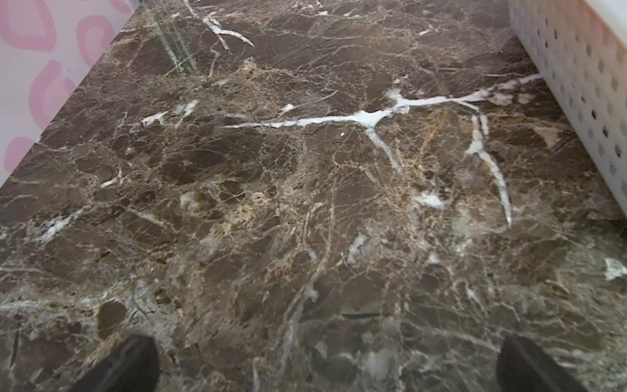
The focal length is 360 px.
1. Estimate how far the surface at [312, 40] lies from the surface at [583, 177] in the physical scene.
21 centimeters
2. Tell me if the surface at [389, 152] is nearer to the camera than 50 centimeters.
yes
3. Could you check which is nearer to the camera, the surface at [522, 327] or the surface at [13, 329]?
the surface at [522, 327]
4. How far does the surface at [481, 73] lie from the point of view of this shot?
23 centimeters
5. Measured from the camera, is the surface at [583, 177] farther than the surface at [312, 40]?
no
